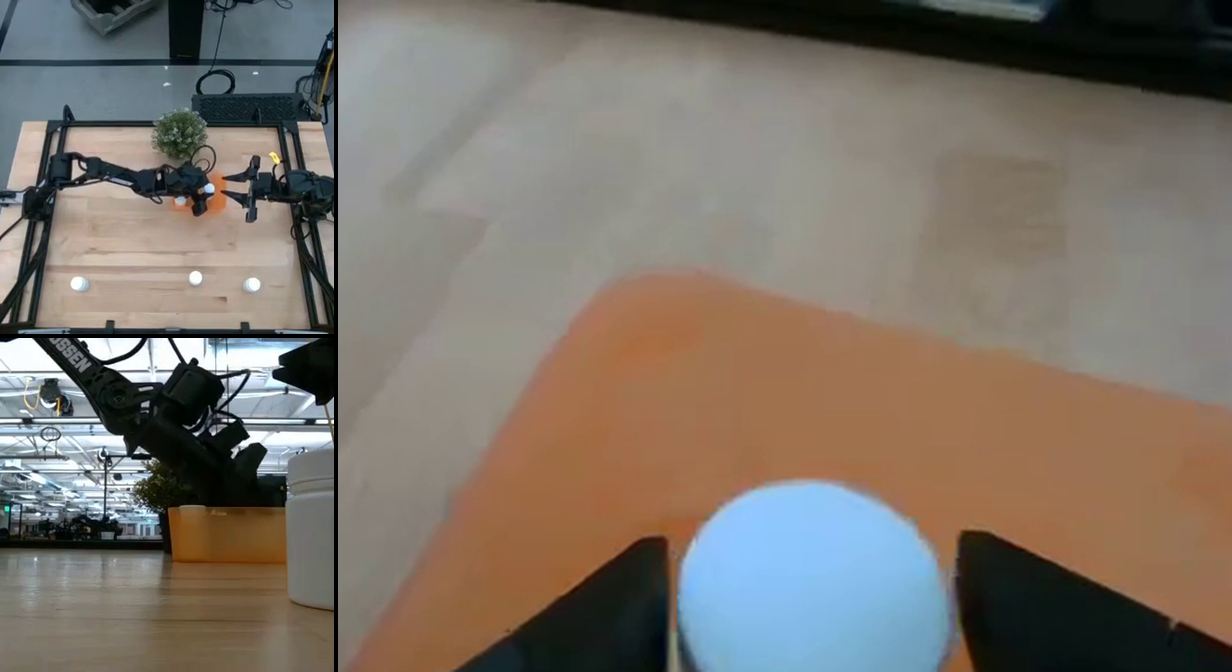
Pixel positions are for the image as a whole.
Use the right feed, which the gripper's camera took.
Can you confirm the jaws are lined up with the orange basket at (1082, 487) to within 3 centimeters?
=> no
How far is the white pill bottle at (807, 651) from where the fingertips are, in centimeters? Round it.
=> 2 centimeters
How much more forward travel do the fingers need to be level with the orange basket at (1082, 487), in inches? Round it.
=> 3 inches
